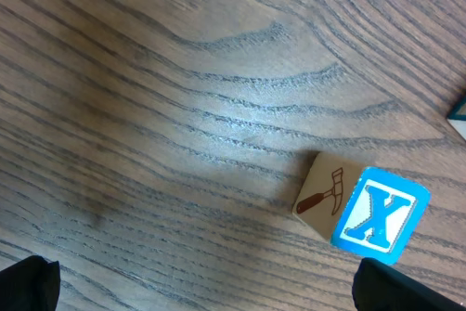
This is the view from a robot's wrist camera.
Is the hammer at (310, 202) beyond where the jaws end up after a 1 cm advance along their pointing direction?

Yes.

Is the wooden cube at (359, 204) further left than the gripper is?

No.

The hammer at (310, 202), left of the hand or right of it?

Right.

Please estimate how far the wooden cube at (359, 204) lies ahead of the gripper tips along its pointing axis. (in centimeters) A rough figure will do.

2 cm.

